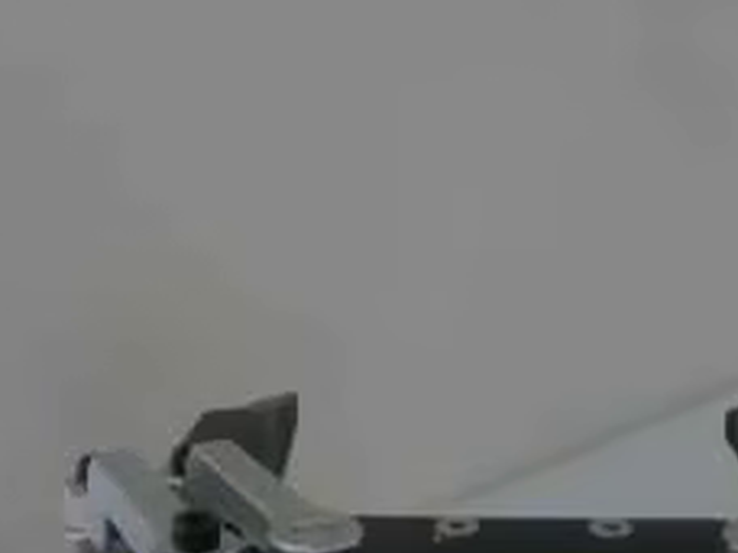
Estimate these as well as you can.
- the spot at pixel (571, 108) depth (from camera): 63.7 centimetres
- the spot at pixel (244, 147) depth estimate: 64.0 centimetres
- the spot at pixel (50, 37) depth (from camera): 61.9 centimetres
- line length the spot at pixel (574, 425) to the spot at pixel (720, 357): 10.5 centimetres
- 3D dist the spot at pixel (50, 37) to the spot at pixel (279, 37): 13.1 centimetres
